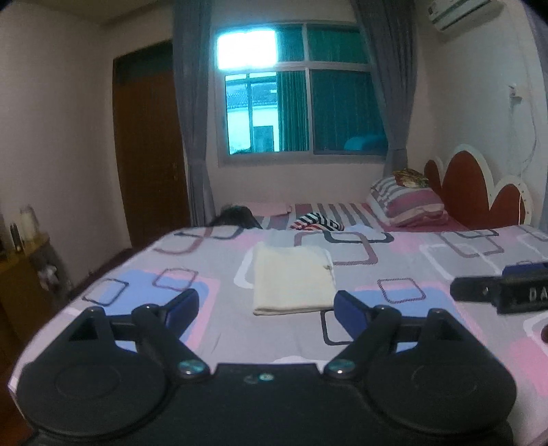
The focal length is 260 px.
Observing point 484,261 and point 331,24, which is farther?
point 331,24

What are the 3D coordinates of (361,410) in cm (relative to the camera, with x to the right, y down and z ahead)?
(2.1, 3.9, 4.4)

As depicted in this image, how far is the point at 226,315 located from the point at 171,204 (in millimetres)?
2236

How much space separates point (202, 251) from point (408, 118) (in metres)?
2.29

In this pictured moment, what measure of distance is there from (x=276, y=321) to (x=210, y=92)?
2.34 meters

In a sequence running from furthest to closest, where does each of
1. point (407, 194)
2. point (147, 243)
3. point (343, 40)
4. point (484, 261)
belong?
point (147, 243) → point (343, 40) → point (407, 194) → point (484, 261)

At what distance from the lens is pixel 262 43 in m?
2.01

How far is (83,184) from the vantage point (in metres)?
2.03

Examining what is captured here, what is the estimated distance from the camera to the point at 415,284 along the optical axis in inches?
21.76

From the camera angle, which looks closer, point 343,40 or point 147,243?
point 343,40

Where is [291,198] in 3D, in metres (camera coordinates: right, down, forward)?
(0.212, -0.327, 2.407)

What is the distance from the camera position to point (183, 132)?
2.11 meters

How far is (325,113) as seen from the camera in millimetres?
2198

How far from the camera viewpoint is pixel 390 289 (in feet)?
1.79

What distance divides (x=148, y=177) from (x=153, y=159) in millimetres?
205

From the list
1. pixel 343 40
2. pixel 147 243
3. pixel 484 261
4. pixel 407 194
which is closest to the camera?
pixel 484 261

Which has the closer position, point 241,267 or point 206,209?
point 241,267

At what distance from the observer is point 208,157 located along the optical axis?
2.34 m

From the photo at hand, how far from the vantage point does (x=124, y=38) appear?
189.7cm

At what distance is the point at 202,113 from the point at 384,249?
2034 mm

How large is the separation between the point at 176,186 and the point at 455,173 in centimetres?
254.2

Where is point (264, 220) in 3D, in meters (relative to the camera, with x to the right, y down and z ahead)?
(-0.036, -0.100, 1.992)

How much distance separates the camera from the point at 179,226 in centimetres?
254.5
